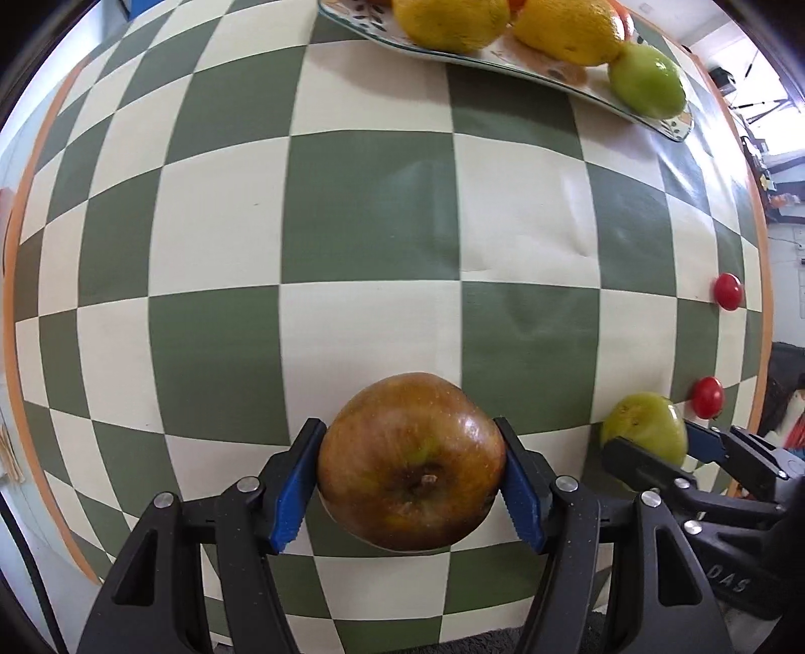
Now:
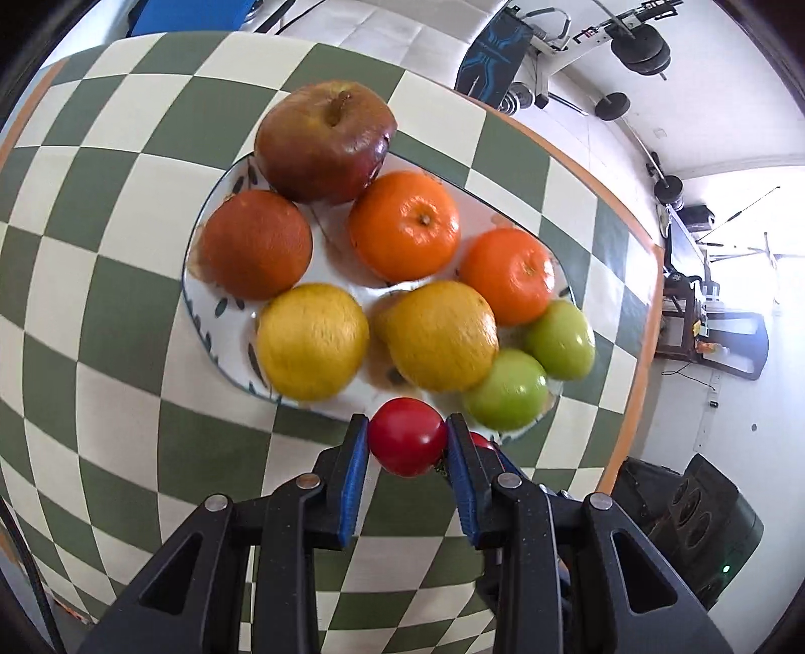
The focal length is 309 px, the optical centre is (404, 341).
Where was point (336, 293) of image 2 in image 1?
out of view
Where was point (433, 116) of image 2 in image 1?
out of view
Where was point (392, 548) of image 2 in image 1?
[656, 315]
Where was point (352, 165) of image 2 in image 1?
out of view
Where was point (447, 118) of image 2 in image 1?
out of view
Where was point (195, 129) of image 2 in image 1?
out of view
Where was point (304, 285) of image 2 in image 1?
out of view
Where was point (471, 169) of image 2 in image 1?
out of view
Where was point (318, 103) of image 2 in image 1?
out of view
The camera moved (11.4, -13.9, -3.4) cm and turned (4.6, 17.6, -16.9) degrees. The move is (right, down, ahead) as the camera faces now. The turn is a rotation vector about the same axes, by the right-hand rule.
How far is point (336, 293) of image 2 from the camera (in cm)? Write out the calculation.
In image 1: out of view, so can't triangulate
Depth by eye ≈ 13.7 cm
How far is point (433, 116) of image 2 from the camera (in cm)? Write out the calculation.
In image 1: out of view, so can't triangulate
Depth by eye ≈ 19.8 cm
